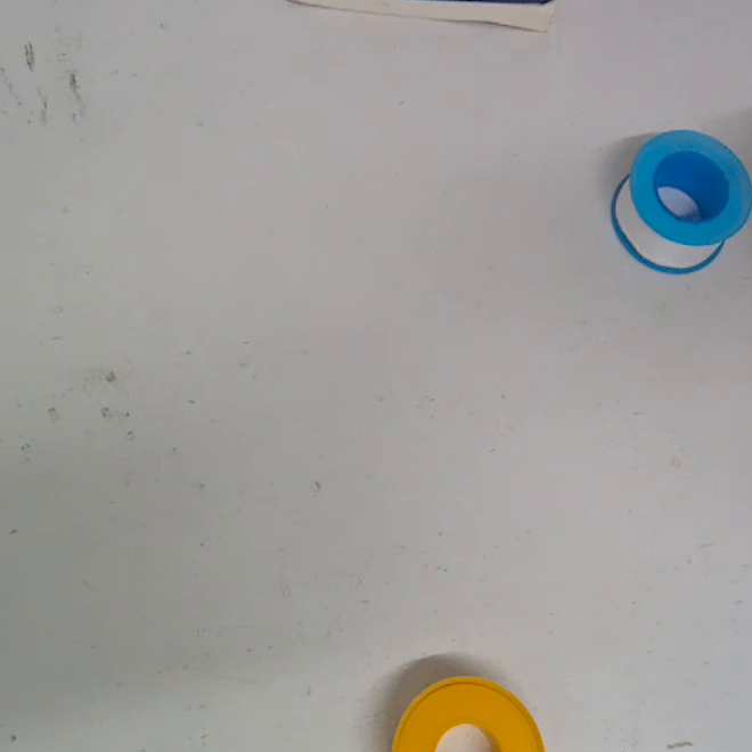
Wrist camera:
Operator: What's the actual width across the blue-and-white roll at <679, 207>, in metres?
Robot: Around 0.050 metres across.
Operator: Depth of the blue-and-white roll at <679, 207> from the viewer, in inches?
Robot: 14.0 inches, roughly.
